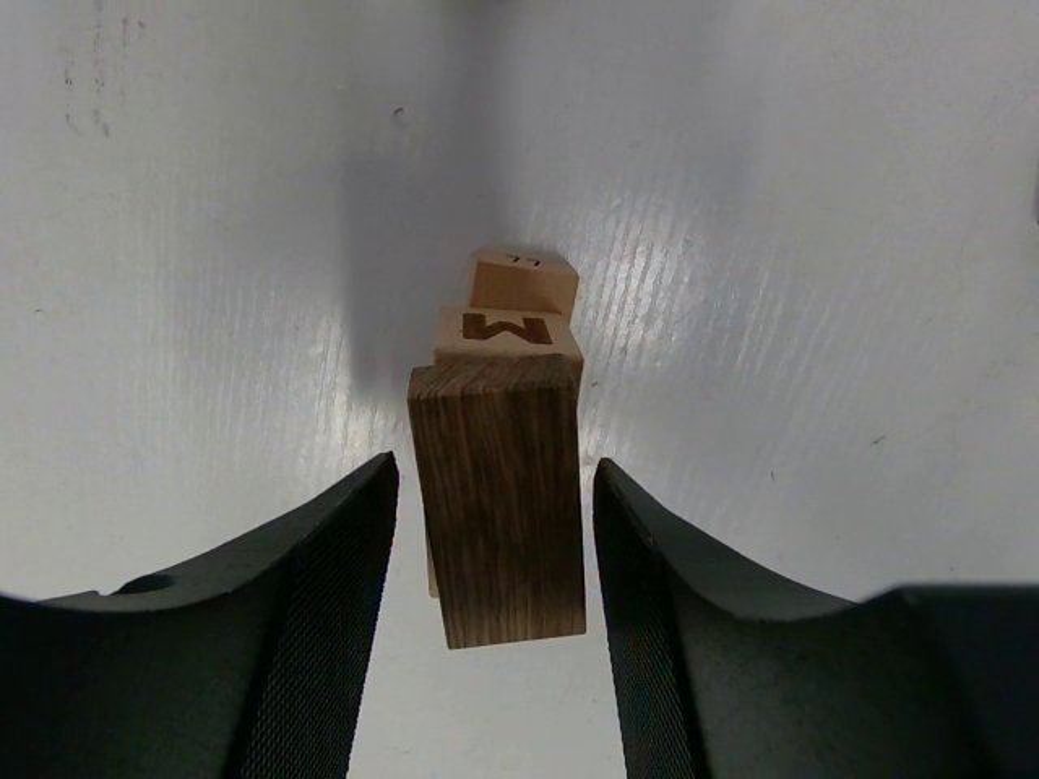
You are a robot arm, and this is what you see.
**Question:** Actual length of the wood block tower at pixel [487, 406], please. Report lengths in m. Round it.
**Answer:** Estimated 0.09 m.

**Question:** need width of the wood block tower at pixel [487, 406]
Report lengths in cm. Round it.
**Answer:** About 3 cm, judging by the image.

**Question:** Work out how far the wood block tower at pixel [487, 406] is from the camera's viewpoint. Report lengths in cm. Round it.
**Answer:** Depth: 11 cm.

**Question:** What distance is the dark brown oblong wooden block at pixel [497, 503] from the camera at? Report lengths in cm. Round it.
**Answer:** It's 12 cm away.

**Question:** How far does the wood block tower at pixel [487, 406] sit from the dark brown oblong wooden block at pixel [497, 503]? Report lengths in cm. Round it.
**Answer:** My estimate is 2 cm.

